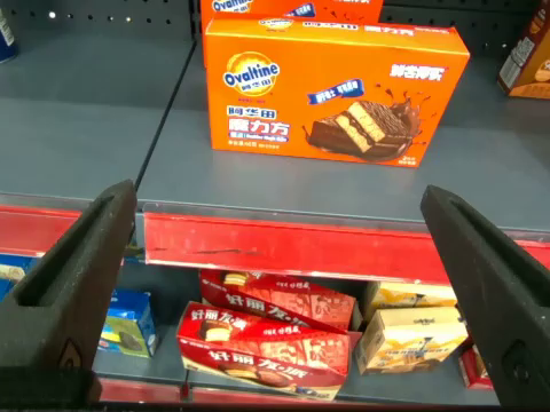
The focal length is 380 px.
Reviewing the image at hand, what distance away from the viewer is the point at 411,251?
10.47 inches

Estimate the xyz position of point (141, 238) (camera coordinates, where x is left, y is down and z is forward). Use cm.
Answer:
(9.6, 2.3, 26.5)

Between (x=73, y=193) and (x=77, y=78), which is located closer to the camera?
(x=73, y=193)

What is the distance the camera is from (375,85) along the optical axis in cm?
25.9

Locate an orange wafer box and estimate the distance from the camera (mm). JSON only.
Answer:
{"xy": [331, 93], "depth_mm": 265}

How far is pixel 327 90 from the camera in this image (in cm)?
26.4

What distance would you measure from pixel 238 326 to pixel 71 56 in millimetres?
374

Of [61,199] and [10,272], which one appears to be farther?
[10,272]

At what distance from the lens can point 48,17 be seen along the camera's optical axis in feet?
1.427

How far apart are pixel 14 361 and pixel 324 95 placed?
24.3cm

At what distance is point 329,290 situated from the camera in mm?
493

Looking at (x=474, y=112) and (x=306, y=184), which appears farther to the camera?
(x=474, y=112)

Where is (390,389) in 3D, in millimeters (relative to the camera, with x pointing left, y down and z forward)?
(-175, 282, 585)

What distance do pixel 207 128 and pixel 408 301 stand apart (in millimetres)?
340

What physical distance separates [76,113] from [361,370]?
0.525m

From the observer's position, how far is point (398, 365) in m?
0.578

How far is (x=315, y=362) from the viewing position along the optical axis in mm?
467

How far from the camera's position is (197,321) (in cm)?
47.6
